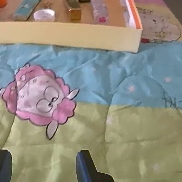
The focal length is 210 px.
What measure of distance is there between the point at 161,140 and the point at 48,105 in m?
0.11

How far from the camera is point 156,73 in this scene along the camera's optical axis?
23.9 centimetres

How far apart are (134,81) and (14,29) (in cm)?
15.4

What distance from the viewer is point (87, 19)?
30.9 centimetres

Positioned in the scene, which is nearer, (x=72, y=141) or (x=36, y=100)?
(x=72, y=141)

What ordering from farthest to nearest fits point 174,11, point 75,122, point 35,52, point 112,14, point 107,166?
point 174,11, point 112,14, point 35,52, point 75,122, point 107,166

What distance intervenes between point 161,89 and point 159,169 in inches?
3.60

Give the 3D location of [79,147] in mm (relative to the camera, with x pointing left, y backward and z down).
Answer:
(8, -168, 45)

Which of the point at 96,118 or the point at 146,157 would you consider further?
the point at 96,118

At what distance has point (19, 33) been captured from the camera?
247mm

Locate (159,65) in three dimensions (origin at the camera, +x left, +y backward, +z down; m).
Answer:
(-0.085, -0.250, -0.031)

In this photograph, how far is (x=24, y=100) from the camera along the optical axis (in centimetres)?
19.6

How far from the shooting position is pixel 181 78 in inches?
9.36

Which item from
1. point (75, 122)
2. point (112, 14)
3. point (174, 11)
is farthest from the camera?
point (174, 11)

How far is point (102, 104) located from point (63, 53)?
8.2cm

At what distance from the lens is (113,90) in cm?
21.5

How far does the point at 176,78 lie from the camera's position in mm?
237

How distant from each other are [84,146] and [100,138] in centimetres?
1.5

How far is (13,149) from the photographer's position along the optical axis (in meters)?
0.16

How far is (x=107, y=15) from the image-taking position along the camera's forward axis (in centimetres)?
29.1

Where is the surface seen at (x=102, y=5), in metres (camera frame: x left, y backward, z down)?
(-0.022, -0.306, -0.129)

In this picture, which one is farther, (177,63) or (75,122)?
(177,63)

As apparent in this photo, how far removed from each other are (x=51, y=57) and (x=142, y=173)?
0.16m
